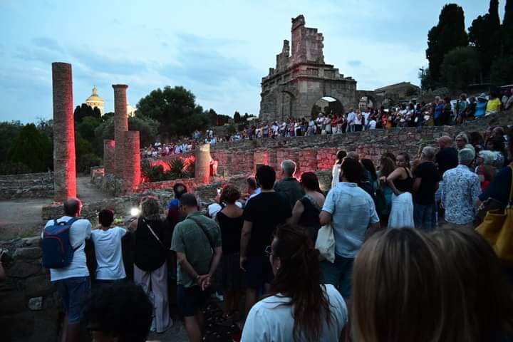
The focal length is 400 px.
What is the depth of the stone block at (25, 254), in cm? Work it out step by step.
Edges: (13, 254), (41, 253)
Physical span ≈ 35.3 cm
Span in pixels = √((41 - 13)² + (254 - 253)²) = 28 px
Distance = focal length · physical span / span in pixels = 400 · 35.3 / 28 = 504.3 cm
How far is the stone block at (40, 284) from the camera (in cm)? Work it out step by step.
Edges: (25, 286), (53, 286)
Physical span ≈ 35.8 cm
Span in pixels = 53 - 25 = 28 px
Distance = focal length · physical span / span in pixels = 400 · 35.8 / 28 = 511.4 cm
